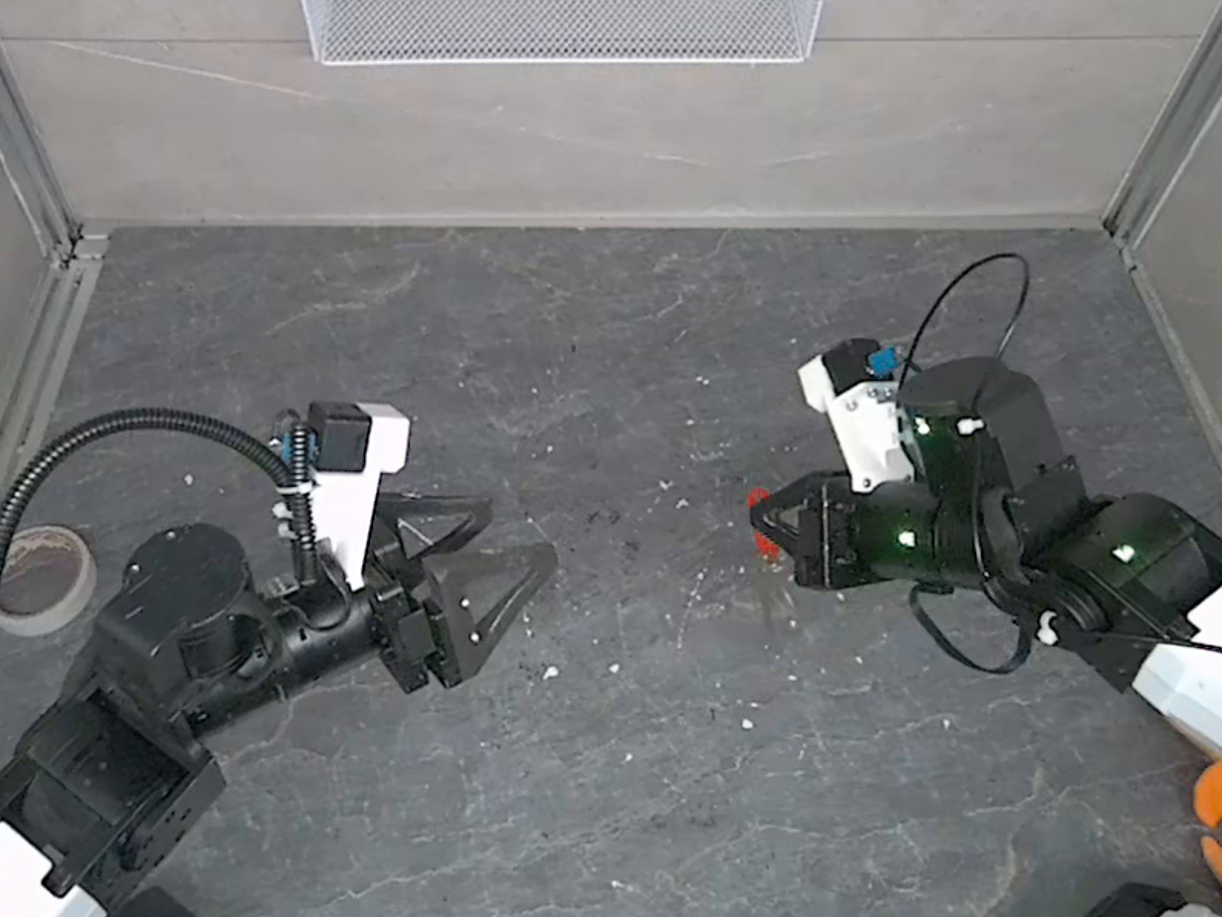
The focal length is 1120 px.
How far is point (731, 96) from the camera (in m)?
1.14
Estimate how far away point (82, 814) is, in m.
0.50
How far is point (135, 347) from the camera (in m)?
1.13
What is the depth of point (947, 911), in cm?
80.2
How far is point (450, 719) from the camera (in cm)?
88.7
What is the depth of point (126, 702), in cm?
53.9
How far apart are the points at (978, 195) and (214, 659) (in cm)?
97.1
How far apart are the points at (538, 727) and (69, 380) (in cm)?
57.9
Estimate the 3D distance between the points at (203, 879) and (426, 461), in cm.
38.4
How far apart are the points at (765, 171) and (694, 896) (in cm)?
71.9
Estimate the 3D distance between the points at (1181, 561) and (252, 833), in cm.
66.2
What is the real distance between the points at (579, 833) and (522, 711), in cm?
10.1
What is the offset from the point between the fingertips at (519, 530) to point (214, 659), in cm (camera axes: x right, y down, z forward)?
-13.9, 3.6, -12.7
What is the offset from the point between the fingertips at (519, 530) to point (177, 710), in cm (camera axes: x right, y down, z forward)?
-15.4, 5.8, -13.3
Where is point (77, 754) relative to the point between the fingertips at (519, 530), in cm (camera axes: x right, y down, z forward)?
-20.2, 8.0, -12.8
